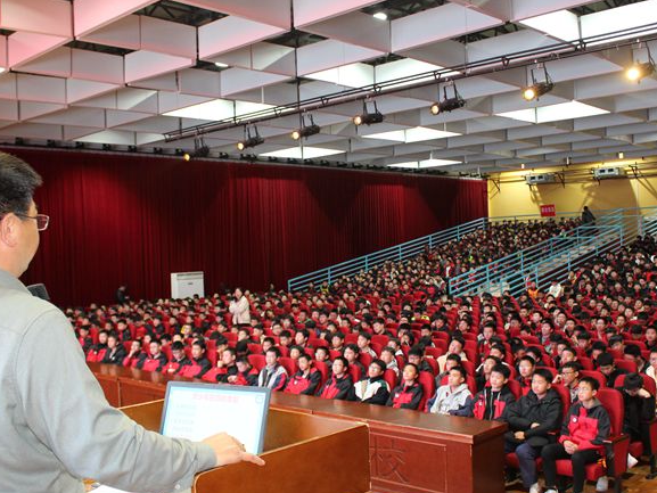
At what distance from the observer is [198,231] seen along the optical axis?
18790 mm

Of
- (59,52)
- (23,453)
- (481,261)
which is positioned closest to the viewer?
(23,453)

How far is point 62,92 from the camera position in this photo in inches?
425

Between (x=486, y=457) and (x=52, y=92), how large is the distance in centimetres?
893

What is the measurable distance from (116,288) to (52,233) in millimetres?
2120

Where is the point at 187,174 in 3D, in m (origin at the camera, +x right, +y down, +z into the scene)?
(-3.84, -1.95, 18.52)

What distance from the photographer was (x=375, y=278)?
63.8 ft

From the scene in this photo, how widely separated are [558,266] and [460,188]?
26.9ft

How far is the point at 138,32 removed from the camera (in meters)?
7.92

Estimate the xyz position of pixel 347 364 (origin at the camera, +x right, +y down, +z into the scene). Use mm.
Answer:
(206, 1254, 7155)

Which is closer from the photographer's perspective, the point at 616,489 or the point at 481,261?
the point at 616,489

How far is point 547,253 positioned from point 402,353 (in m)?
13.4

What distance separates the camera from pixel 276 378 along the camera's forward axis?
771 centimetres

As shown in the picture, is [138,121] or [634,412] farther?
[138,121]

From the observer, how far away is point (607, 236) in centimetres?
2076

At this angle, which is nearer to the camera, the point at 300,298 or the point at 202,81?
the point at 202,81

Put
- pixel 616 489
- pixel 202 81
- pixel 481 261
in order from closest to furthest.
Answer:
1. pixel 616 489
2. pixel 202 81
3. pixel 481 261

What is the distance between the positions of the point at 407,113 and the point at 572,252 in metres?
8.35

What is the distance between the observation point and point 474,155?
812 inches

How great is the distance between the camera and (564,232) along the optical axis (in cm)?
2187

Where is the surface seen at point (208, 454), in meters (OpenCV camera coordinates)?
(-0.26, 0.46, 1.50)

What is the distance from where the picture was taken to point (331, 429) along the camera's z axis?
6.94 ft

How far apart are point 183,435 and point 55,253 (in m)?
15.1
